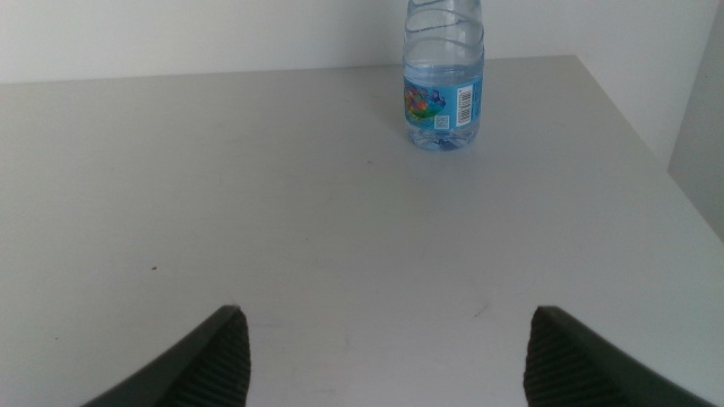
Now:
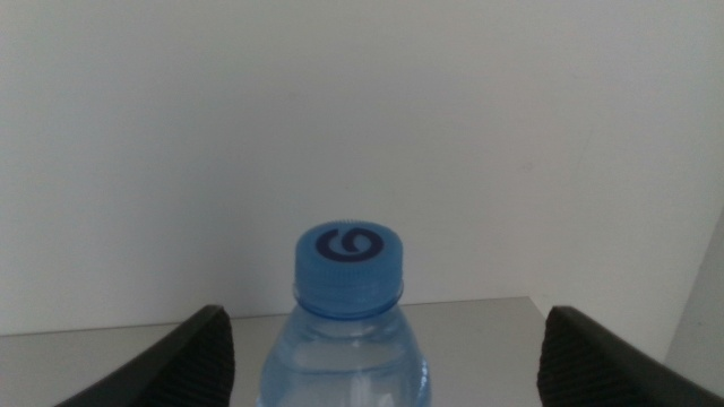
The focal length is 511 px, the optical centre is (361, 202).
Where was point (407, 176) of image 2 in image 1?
out of view
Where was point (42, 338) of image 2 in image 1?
[293, 74]
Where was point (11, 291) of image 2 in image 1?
[276, 49]
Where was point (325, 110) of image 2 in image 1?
out of view
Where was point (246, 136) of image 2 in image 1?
out of view
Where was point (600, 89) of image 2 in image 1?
out of view
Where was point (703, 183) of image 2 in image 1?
out of view
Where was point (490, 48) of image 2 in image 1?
out of view
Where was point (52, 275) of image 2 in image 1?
[297, 39]
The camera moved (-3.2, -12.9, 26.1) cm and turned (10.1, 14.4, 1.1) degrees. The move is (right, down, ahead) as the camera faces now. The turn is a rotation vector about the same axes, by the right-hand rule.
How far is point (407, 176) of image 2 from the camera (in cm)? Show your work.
In image 1: out of view, so can't triangulate
Depth ≈ 33.9 cm
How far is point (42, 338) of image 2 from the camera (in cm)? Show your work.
In image 1: (293, 74)
Lens distortion: small
Without the rotation = (293, 74) rotated by (-10.1, -14.4, -1.1) degrees = (157, 164)
Parallax in y = 164 − 338 = -174 px
Pixels from centre = 164 − 202 = -38 px
Depth = (focal length × move down − pixels from centre × move ahead) / parallax = (511 × (-12.9) − (-38) × 26.1) / (-174) = (-6591.9 − (-991.8)) / (-174) = -5600.1 / (-174) = 32.2 cm
